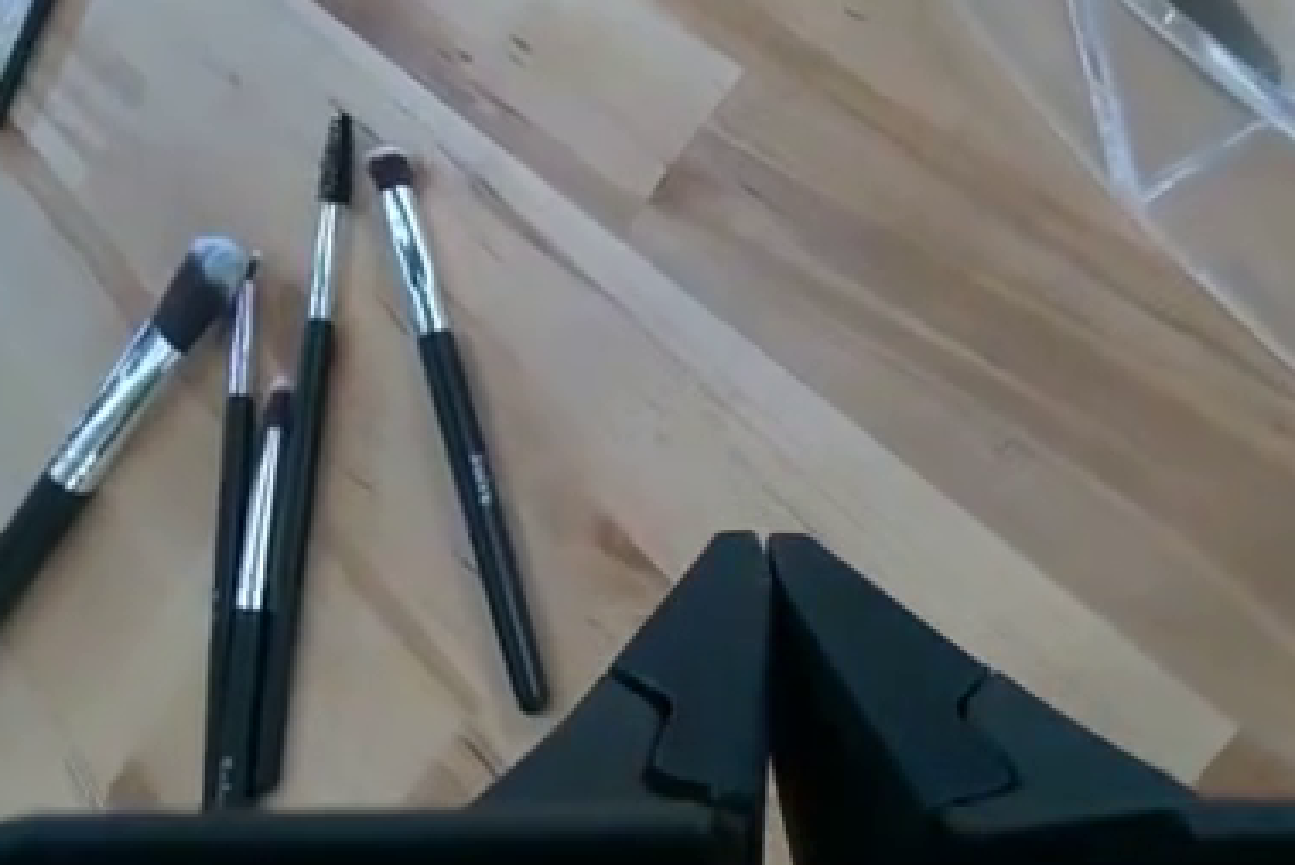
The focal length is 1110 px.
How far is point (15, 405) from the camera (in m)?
0.31
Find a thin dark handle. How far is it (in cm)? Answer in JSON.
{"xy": [25, 541], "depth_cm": 28.0}
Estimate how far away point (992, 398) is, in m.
0.19
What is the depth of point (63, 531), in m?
0.28
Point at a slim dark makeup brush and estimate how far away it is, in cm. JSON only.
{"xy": [391, 172], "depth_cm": 26.2}
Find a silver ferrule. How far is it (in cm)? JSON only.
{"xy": [100, 432], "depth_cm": 27.9}
